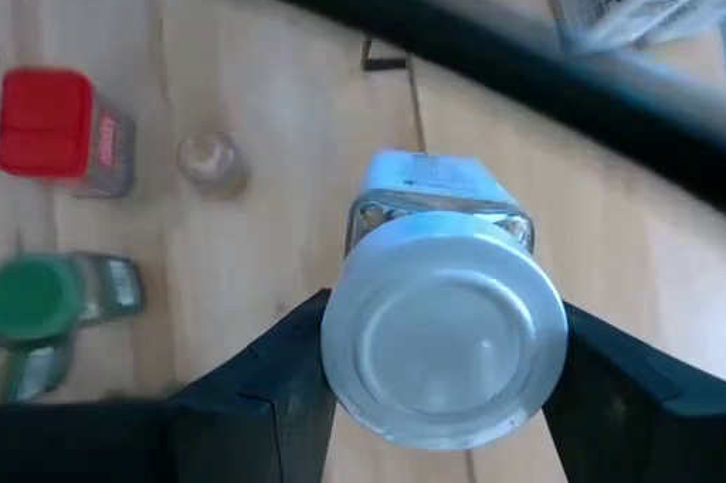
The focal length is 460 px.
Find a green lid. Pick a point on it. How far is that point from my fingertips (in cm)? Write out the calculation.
Where the fingertips would meet: at (437, 309), depth ~ 10.9 cm
Green lid: at (34, 291), depth ~ 23.5 cm
Ahead = object depth - fingertip depth = 23.5 - 10.9 = 12.6 cm
Right of the fingertips ~ -19.5 cm
Down from the fingertips ~ 1.3 cm
Total distance = sqrt(ahead**2 + right**2 + down**2) = sqrt(12.6**2 + (-19.5)**2 + 1.3**2) = 23.3 cm
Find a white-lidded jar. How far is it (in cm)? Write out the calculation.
Position in the image: (444, 336)
Opposite edges: (322, 330), (566, 330)
Apparent size = 566 - 322 = 244 px
Real size ~ 4.4 cm
Distance from the camera = focal length * real size / apparent size = 460 * 4.4 / 244 = 8.3 cm
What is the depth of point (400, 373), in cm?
8.2
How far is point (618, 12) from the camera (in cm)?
22.7
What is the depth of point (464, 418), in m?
0.085
